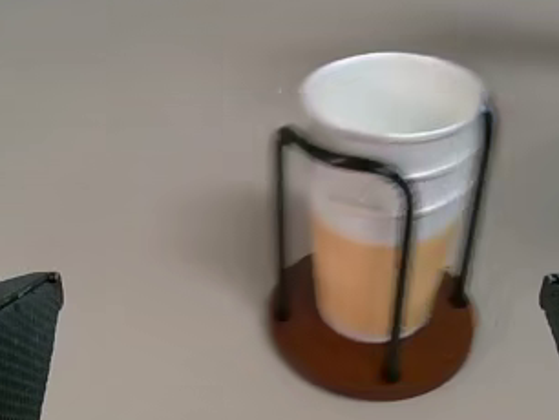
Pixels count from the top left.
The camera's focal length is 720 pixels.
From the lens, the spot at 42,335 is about 0.092 m away.
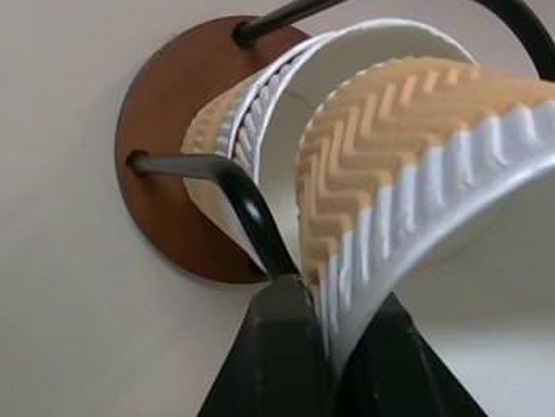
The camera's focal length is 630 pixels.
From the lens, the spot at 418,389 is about 0.065 m away.
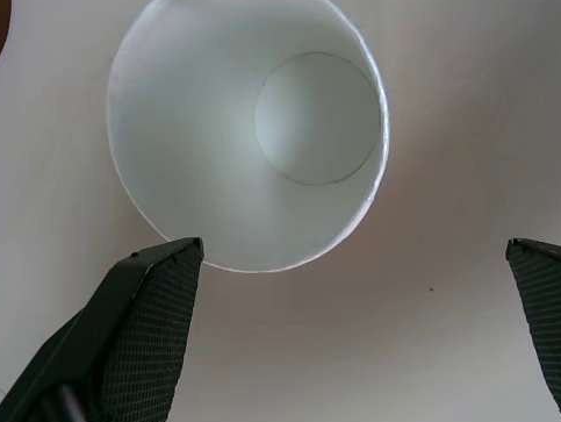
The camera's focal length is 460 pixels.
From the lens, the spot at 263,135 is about 0.194 m away.
